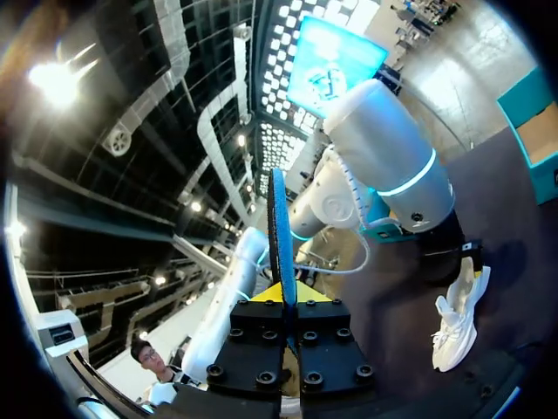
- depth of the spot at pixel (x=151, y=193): 442.9 centimetres
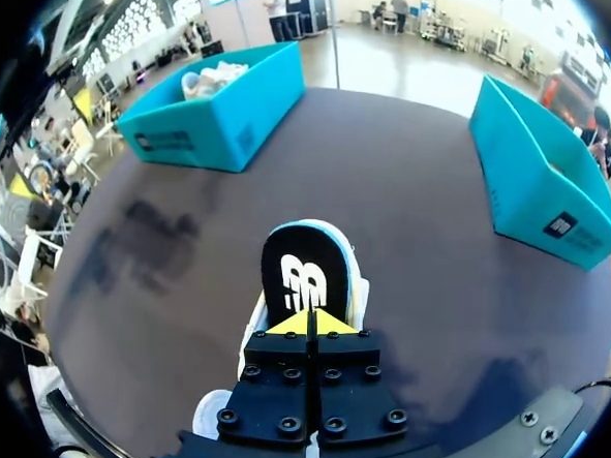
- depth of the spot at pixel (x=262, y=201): 30.4 centimetres
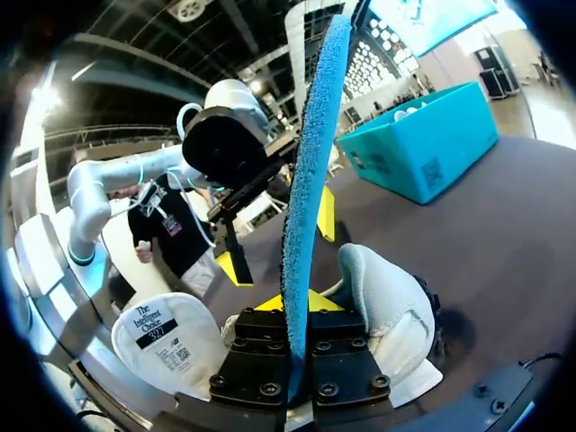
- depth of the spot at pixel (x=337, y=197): 56.0 centimetres
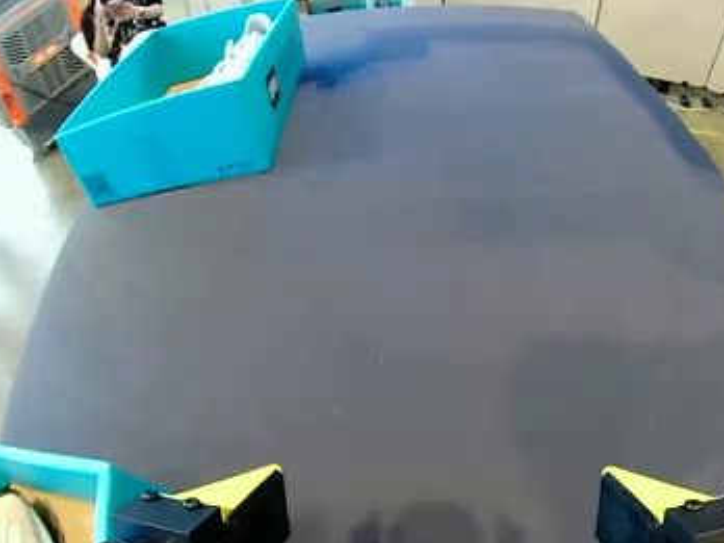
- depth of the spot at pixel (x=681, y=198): 44.9 centimetres
